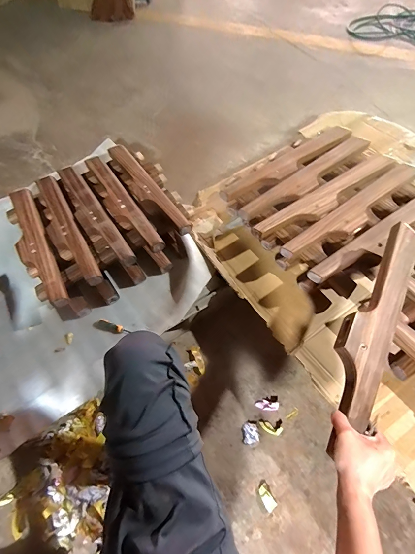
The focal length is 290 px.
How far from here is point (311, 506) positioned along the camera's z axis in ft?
2.417

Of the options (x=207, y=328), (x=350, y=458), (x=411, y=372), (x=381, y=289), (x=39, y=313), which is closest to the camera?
(x=350, y=458)

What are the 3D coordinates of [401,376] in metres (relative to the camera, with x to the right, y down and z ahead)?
(0.469, 0.240, 0.697)

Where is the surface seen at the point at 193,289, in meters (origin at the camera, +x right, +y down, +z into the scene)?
(-0.043, 0.038, 0.868)

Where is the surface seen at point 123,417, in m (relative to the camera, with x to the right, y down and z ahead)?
(-0.125, 0.210, 0.431)

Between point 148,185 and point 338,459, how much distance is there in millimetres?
909

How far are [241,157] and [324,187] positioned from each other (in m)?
0.676

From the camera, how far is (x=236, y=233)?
101.6 cm

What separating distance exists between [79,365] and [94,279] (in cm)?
24.8

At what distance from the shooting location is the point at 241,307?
3.423 feet

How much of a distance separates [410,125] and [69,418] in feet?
7.031

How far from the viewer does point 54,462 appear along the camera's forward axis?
2.670 ft

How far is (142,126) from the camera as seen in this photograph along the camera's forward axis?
1.839 m

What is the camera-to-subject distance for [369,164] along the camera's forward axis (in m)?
0.995

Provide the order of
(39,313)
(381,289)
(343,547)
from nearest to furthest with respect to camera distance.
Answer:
1. (343,547)
2. (381,289)
3. (39,313)

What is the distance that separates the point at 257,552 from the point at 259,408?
31.7 centimetres

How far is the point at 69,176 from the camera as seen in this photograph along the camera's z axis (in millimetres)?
1079

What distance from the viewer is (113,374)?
0.455m

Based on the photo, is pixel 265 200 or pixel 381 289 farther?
pixel 265 200

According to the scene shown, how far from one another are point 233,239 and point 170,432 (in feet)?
2.275

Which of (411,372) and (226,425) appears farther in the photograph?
(226,425)

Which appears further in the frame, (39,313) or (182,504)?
(39,313)

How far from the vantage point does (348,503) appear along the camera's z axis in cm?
40.0
